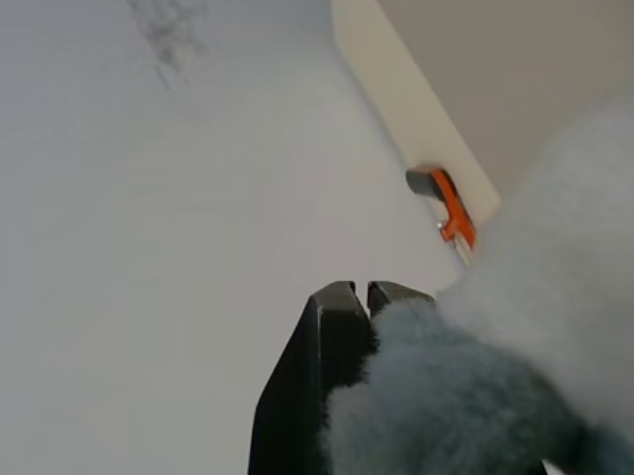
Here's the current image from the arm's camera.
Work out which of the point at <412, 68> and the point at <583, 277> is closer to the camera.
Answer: the point at <583, 277>
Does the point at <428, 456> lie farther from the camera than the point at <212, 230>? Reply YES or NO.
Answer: NO
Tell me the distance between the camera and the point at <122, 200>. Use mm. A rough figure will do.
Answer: about 761 millimetres
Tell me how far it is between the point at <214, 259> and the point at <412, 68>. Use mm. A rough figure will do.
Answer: about 337 millimetres
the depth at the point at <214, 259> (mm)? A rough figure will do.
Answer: about 735 millimetres
